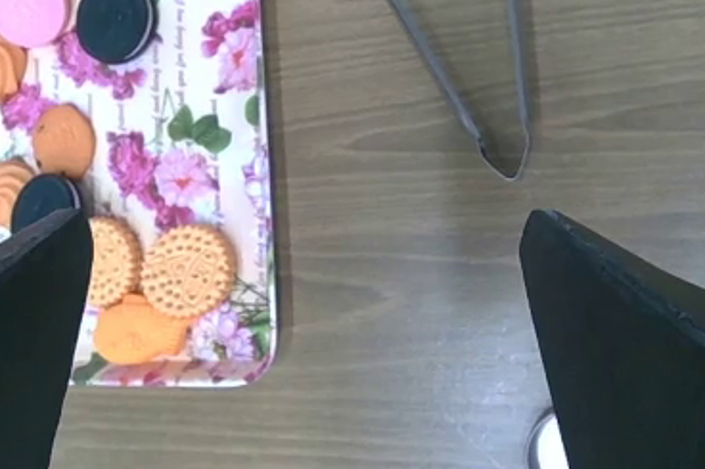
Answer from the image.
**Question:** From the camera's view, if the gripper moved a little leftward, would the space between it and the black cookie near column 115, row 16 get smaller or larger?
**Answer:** Smaller

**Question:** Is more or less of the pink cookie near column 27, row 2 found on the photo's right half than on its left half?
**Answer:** Less

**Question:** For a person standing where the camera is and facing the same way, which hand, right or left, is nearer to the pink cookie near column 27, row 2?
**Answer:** Left

